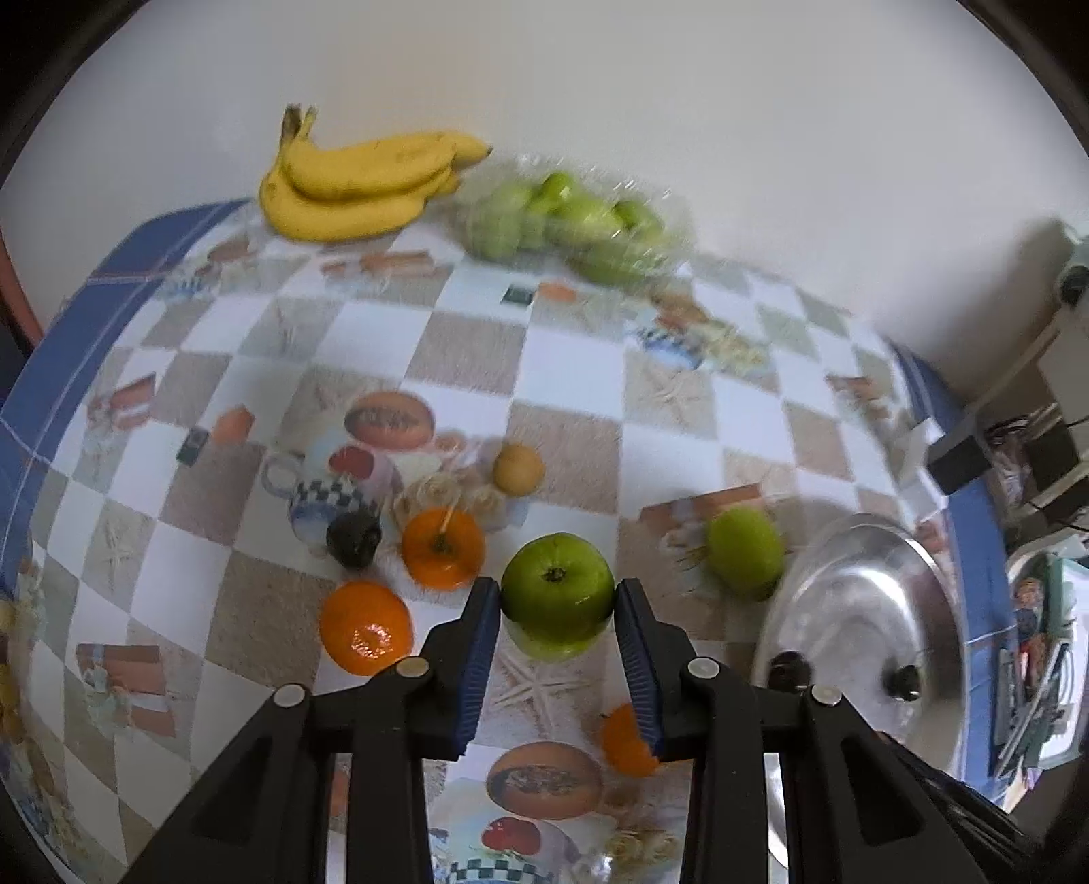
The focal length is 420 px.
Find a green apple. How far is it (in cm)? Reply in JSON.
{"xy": [557, 597], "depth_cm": 11.2}
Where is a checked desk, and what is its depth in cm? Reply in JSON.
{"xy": [470, 347], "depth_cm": 25.4}
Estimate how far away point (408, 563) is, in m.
0.167
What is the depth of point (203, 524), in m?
0.172
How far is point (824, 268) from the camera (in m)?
0.360
